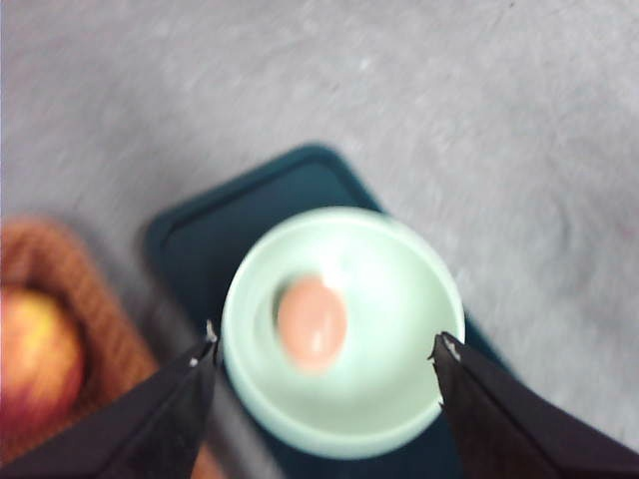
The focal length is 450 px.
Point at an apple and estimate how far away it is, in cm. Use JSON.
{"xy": [43, 348], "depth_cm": 21.8}
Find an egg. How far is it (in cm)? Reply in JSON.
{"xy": [312, 309], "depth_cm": 31.2}
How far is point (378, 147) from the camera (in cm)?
38.2
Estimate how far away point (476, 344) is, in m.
0.322
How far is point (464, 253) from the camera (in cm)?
35.4
